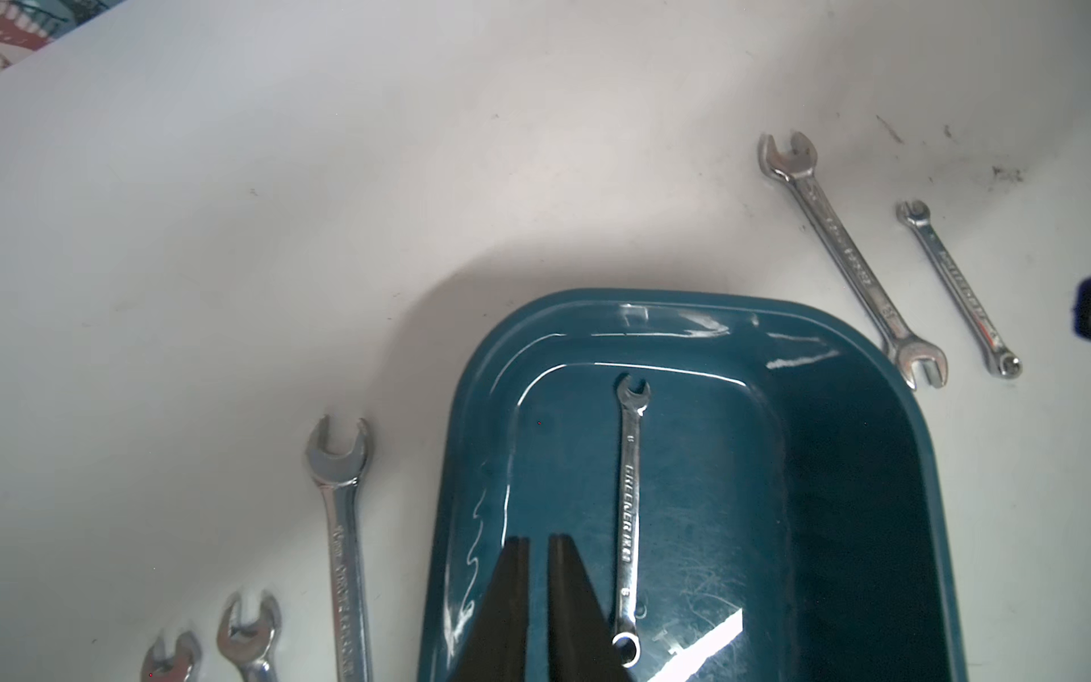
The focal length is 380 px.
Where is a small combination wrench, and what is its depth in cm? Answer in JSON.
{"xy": [244, 643], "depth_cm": 17.8}
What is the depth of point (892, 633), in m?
0.135
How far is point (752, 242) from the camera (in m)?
0.215
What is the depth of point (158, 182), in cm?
22.6
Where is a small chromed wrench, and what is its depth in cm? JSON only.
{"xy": [335, 470], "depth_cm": 19.2}
